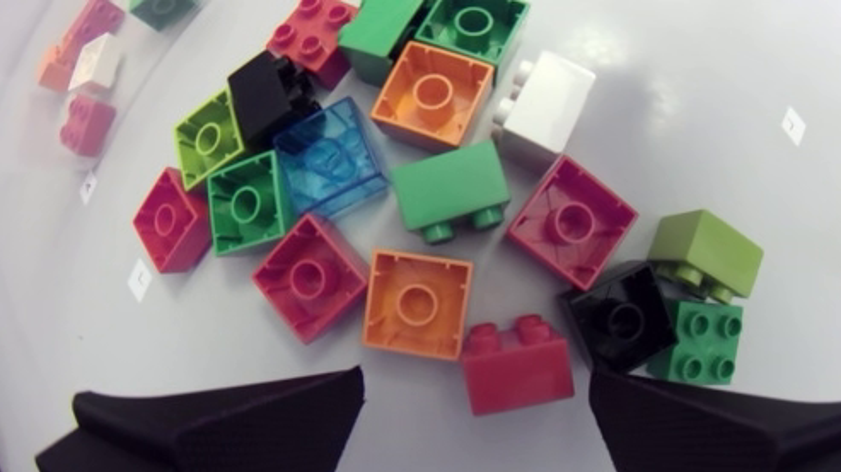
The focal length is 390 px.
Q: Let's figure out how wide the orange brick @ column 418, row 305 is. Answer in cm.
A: Looks like 3.1 centimeters.
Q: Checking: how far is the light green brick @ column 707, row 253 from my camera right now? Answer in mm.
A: Its depth is about 109 millimeters.
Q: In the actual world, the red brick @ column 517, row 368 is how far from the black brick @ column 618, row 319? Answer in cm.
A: roughly 4.2 centimeters
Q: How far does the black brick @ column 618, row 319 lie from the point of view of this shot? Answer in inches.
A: Close to 5.0 inches.
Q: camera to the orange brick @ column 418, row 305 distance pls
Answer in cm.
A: Roughly 12.4 centimeters from the viewpoint.
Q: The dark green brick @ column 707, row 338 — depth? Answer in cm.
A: About 12.3 centimeters from the camera.
